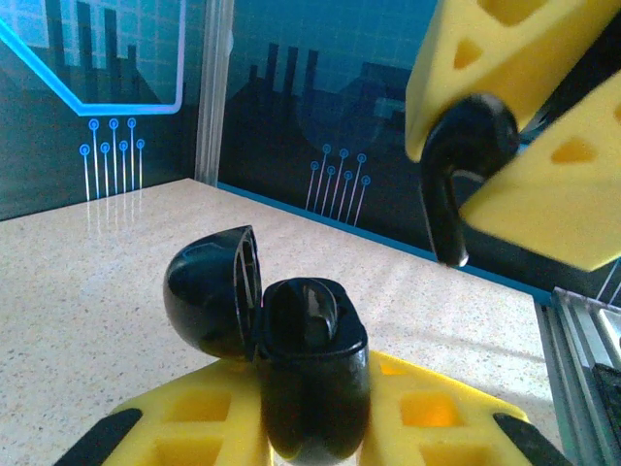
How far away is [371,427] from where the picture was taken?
6.0 cm

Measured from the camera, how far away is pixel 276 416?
63mm

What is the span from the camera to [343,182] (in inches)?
29.45

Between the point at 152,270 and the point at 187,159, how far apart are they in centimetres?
40.9

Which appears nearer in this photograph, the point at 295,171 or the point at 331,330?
the point at 331,330

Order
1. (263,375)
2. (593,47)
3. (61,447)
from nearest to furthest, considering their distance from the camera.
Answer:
(263,375) < (593,47) < (61,447)

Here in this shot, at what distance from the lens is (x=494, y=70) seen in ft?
0.221

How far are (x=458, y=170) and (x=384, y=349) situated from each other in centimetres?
37.4

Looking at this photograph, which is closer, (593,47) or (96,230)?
(593,47)

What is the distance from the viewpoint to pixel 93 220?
56.7 centimetres

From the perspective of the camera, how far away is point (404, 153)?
68.2 centimetres

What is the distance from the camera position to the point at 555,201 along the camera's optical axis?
0.062 metres

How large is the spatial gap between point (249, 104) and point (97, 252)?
0.446 m

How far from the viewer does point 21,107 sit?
501mm

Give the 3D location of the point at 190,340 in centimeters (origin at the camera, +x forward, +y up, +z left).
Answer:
(6.3, -1.8, 2.0)

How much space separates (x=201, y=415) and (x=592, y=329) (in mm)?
635

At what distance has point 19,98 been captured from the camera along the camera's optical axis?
19.52 inches

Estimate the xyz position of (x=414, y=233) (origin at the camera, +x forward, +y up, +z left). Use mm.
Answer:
(712, -2, -196)

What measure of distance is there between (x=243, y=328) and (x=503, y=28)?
71 millimetres

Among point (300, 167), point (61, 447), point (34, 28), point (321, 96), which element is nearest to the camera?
point (61, 447)

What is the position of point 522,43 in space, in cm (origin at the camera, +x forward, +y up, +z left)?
(6.7, 3.4, -3.8)

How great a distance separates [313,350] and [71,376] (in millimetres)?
330

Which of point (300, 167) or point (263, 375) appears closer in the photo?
point (263, 375)
